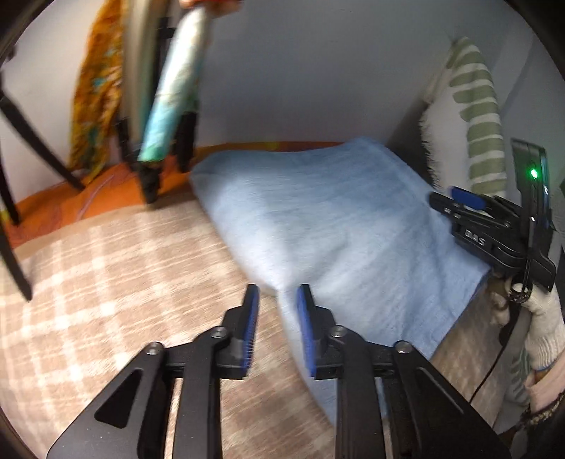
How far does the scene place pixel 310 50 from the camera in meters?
0.187

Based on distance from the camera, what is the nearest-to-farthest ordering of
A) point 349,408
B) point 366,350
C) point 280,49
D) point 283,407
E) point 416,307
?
1. point 349,408
2. point 366,350
3. point 283,407
4. point 416,307
5. point 280,49

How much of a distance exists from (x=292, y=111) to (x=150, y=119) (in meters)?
0.216

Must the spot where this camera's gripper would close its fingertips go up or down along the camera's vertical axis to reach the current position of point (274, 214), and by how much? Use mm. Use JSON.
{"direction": "up", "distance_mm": 51}

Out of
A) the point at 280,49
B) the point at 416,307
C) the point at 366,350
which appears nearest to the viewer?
the point at 366,350

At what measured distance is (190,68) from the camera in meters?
0.089

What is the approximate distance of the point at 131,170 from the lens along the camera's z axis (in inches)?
7.33

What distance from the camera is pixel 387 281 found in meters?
0.157

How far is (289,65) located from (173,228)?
22.0 centimetres

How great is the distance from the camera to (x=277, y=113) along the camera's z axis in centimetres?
25.7

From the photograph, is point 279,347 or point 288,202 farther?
point 288,202

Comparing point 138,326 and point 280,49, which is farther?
point 280,49

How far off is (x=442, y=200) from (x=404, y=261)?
112mm

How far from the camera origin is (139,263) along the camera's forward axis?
14.4 cm

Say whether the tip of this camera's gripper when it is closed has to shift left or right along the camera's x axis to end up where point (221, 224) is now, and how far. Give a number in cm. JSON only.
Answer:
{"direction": "left", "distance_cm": 4.5}

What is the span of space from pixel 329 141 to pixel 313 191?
0.221m

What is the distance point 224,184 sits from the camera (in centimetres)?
17.5

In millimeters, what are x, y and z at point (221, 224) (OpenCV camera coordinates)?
(-45, -9, 168)

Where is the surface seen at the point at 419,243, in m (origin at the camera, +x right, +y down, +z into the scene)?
(0.147, 0.007, 0.193)

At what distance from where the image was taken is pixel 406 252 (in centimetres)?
18.0

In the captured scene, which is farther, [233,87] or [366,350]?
[233,87]

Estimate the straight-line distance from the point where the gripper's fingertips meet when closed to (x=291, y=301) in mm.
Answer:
11

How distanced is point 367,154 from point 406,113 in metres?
0.293

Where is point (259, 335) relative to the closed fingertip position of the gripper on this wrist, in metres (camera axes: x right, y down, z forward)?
(-0.014, 0.037, 0.015)

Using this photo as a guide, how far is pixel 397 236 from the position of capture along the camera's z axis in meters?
0.188

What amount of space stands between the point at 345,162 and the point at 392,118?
285 millimetres

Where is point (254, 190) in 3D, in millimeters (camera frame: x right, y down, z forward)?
(-19, -36, 171)
